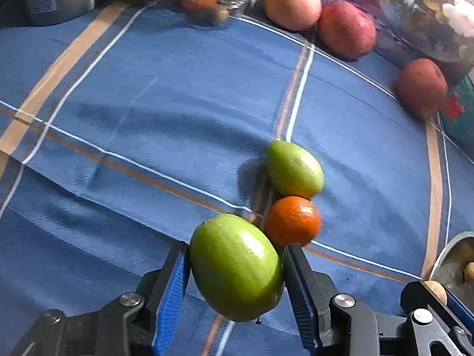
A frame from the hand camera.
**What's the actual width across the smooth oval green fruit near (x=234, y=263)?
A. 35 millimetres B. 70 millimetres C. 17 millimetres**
A.

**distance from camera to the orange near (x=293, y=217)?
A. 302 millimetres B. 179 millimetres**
B.

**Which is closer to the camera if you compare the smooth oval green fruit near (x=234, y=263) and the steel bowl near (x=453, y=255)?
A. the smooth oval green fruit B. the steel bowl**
A.

